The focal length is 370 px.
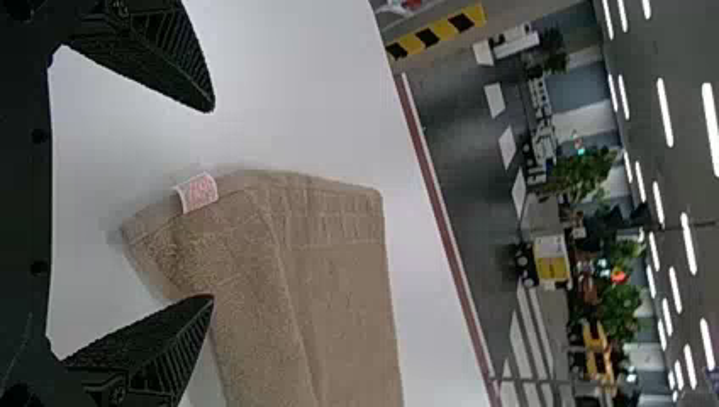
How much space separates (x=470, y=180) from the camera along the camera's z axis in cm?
419.4

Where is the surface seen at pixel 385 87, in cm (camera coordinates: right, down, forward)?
(4.1, -18.2, 58.2)

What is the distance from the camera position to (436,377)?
0.54 metres

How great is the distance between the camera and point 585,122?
12.52 m

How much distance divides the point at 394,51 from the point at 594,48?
1322.8 centimetres

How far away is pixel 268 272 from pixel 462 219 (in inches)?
138.46

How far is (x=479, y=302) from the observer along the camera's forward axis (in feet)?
11.68

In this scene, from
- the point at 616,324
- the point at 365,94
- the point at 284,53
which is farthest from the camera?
the point at 616,324

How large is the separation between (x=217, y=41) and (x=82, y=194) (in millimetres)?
172

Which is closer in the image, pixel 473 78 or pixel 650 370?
pixel 473 78

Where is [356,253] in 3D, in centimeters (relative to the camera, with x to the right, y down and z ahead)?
(-0.3, 6.0, 42.6)

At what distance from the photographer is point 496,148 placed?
5.98 metres

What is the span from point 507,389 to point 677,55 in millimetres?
5651

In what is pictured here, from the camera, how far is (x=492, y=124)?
20.343 ft

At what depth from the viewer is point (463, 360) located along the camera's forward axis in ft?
2.11

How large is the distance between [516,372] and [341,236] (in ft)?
15.46

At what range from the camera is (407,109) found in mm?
2941

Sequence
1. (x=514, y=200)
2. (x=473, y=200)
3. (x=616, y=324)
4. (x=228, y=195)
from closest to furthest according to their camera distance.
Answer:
(x=228, y=195), (x=473, y=200), (x=514, y=200), (x=616, y=324)

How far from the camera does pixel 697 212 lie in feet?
20.35

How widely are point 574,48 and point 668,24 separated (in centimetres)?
737.9

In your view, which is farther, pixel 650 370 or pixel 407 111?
pixel 650 370

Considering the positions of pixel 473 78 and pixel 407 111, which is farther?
pixel 473 78

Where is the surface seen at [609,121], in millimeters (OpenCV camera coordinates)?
(8370, -2705, 12185)
